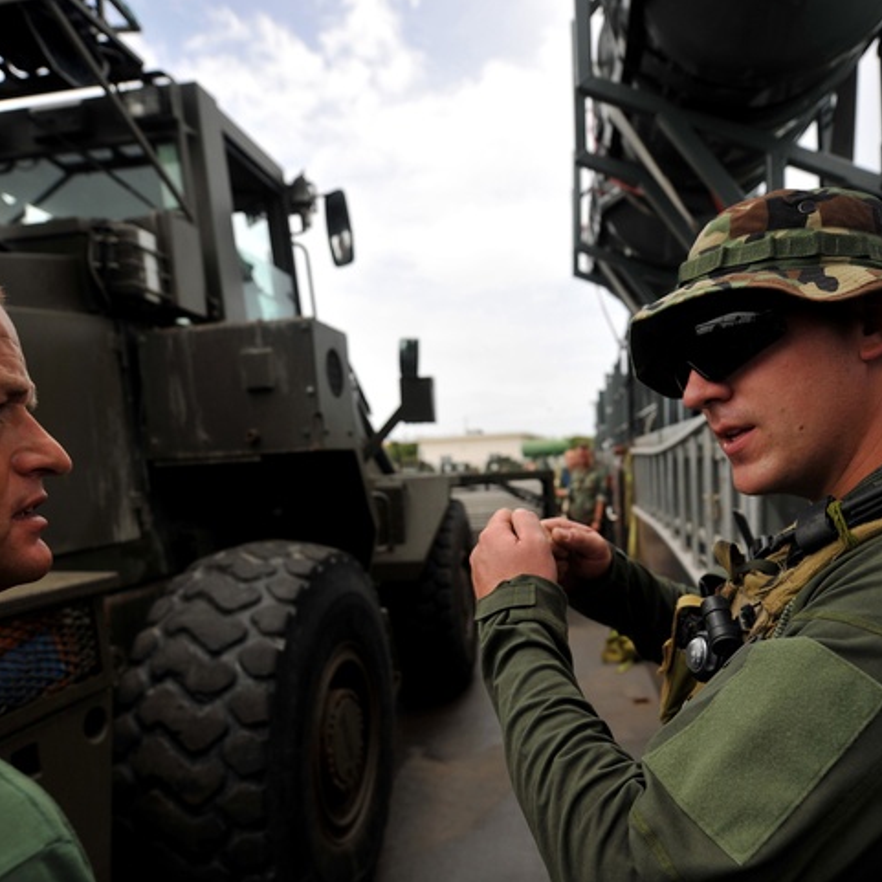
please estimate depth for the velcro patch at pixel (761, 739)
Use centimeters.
Close to 70.4 cm.
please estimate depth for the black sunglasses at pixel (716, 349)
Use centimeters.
Close to 92.7 cm.
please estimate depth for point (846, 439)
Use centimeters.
Close to 91.8 cm.
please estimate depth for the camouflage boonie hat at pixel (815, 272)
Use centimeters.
Close to 88.0 cm.
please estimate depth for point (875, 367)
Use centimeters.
Close to 92.4 cm.
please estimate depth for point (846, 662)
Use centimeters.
Close to 70.6 cm.
